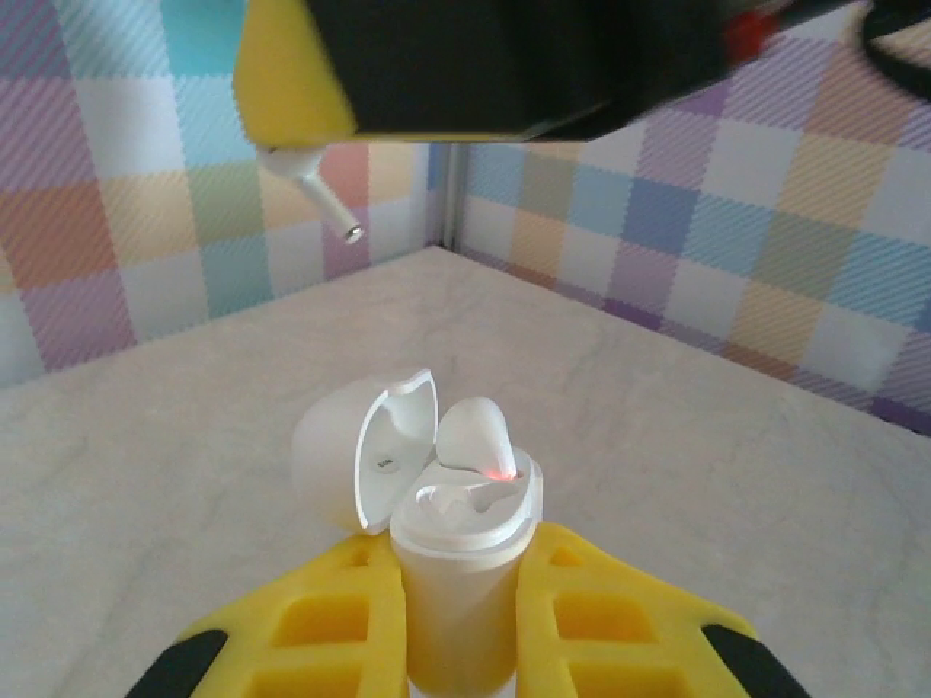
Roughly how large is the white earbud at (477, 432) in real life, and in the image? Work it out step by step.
Actual size ~ 1.3 cm
Edge pixels: (477, 397), (477, 471)
Size in pixels = 471 - 397 = 74 px
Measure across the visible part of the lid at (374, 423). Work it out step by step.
Actual size ~ 2.6 cm
Edge pixels: (319, 514), (405, 374)
Size in pixels = sqrt((405 - 319)**2 + (514 - 374)**2) = 164 px
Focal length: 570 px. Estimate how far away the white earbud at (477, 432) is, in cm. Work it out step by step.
Depth = focal length * actual size / size in pixels = 570 * 1.3 / 74 = 10.0 cm
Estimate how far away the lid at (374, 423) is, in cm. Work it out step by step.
Depth = focal length * actual size / size in pixels = 570 * 2.6 / 164 = 9.0 cm
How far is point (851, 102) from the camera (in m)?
0.588
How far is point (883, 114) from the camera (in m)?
0.575
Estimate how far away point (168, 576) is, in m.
0.365
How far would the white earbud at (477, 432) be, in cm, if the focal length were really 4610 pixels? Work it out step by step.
Depth = focal length * actual size / size in pixels = 4610 * 1.3 / 74 = 81.0 cm
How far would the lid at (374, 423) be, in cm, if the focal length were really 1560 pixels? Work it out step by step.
Depth = focal length * actual size / size in pixels = 1560 * 2.6 / 164 = 24.7 cm
